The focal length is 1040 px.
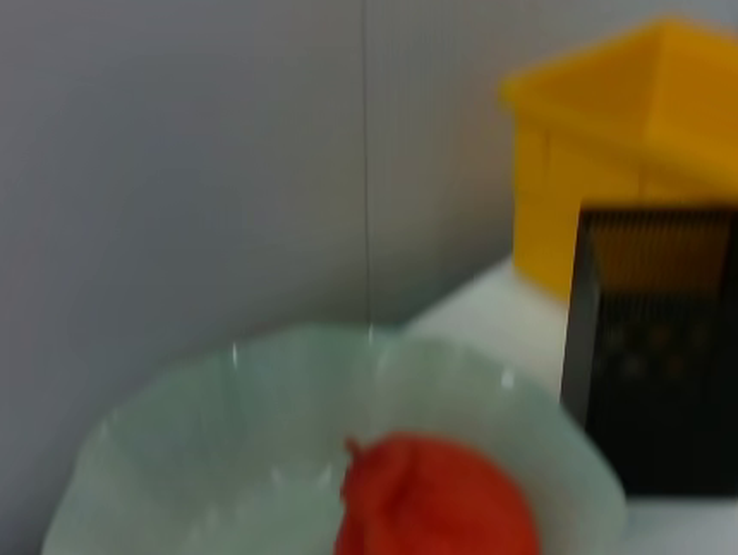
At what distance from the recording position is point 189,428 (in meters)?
0.451

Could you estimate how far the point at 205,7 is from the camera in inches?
17.46

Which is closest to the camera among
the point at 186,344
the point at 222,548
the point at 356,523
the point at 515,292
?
the point at 356,523

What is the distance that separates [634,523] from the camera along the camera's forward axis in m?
0.448

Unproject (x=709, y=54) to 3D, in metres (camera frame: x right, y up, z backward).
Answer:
(0.194, 0.127, -0.608)

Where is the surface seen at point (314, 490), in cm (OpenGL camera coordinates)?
(-2.4, -9.5, -46.4)

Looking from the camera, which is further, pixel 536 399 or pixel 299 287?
pixel 299 287

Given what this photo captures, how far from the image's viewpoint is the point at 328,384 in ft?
1.569

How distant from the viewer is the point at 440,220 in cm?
62.4

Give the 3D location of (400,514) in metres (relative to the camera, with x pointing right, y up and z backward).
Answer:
(0.012, -0.087, -0.382)

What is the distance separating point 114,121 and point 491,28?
247 millimetres

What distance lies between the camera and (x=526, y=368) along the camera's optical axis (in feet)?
1.750

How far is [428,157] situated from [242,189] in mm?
135

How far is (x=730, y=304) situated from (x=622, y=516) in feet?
0.328

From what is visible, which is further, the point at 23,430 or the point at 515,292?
the point at 515,292

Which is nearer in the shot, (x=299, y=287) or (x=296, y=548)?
(x=296, y=548)

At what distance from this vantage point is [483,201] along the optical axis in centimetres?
64.8

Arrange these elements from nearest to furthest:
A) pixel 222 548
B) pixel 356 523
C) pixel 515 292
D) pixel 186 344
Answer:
pixel 356 523 → pixel 222 548 → pixel 186 344 → pixel 515 292

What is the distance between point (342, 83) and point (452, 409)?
0.173m

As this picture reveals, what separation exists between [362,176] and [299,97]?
2.80 inches

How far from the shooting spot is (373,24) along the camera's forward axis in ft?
1.709

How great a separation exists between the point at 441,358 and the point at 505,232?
0.225m

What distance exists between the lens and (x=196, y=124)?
0.464 m
